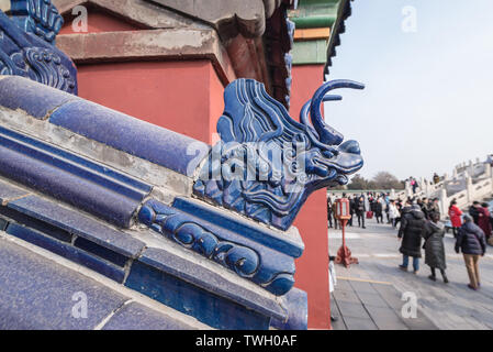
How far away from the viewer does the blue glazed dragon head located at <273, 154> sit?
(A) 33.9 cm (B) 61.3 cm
B
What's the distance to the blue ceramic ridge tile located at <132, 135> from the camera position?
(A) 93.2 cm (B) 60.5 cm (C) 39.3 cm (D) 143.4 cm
B
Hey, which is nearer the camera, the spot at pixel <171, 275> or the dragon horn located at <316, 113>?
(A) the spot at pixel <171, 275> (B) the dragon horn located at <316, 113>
A
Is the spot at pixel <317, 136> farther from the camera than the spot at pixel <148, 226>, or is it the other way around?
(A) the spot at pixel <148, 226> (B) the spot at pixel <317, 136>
B
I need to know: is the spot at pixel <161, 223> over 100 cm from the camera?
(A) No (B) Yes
A
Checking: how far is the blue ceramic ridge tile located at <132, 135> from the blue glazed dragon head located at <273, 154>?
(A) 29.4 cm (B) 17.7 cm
A
